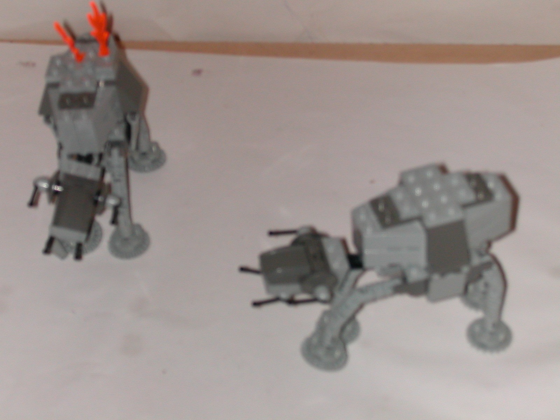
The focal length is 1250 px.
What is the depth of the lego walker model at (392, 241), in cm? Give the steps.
Edge pixels: (238, 268), (502, 268)
Actual size ≈ 11.1 cm
Size in pixels = 502 - 238 = 264 px
Depth = focal length * actual size / size in pixels = 1250 * 11.1 / 264 = 52.6 cm
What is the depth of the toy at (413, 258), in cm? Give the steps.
Edge pixels: (238, 270), (503, 270)
Actual size ≈ 11.1 cm
Size in pixels = 503 - 238 = 265 px
Depth = focal length * actual size / size in pixels = 1250 * 11.1 / 265 = 52.4 cm
